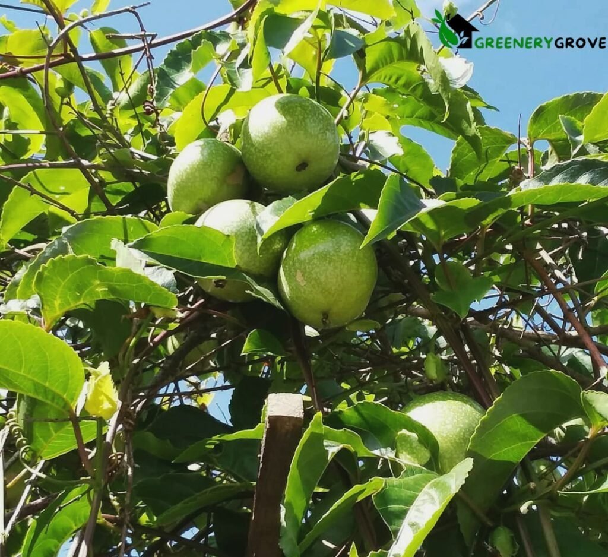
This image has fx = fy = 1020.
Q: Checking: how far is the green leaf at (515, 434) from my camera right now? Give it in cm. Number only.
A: 61.4
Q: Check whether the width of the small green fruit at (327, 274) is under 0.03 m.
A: no
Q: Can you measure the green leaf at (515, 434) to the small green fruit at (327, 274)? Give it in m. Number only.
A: 0.162
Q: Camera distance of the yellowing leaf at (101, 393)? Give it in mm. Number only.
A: 638
